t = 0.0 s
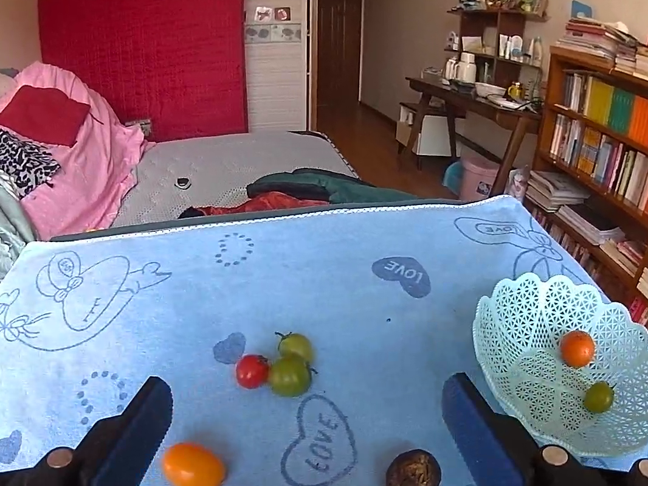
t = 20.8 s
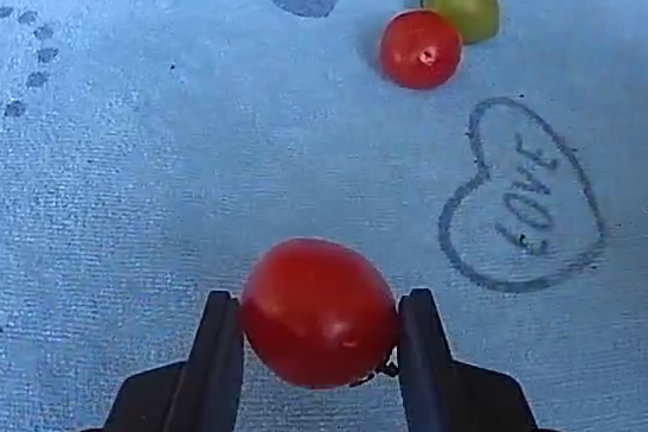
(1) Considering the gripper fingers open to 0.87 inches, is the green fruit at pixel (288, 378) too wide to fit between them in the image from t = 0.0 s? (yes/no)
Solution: yes
